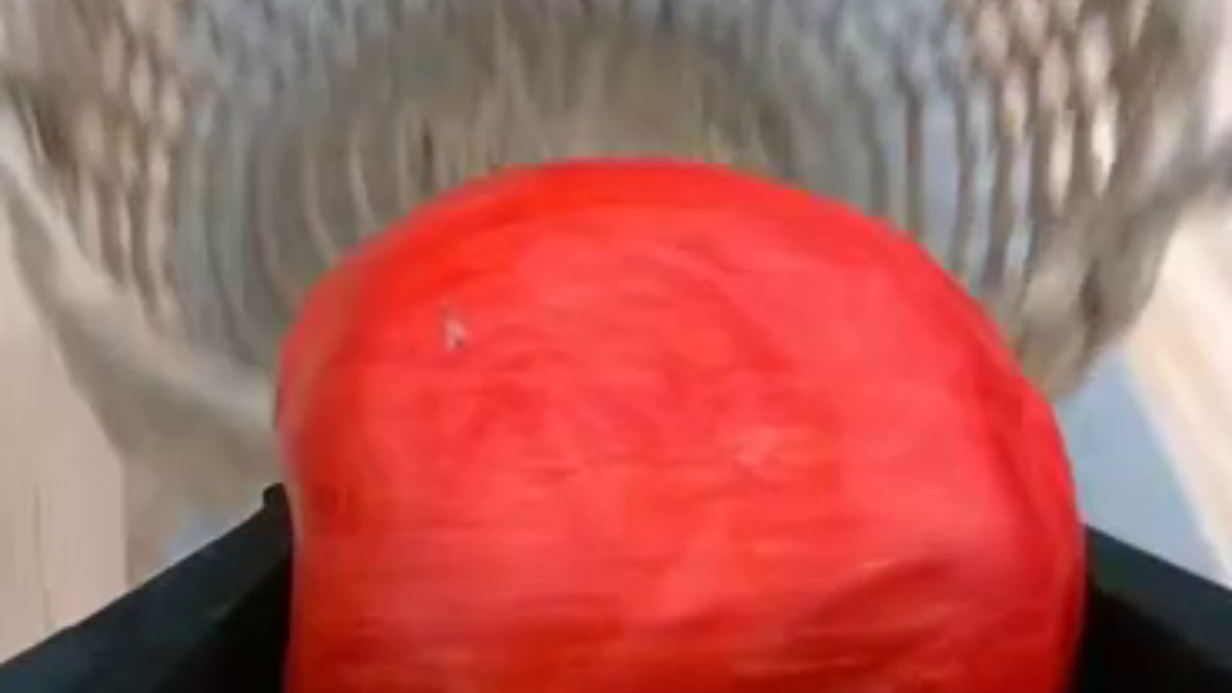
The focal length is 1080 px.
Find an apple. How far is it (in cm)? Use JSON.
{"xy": [677, 554], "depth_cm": 7.0}
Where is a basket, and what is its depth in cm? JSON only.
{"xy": [604, 38], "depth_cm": 47.4}
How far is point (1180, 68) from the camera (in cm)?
25.1
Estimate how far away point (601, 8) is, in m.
0.482
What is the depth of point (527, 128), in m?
0.447
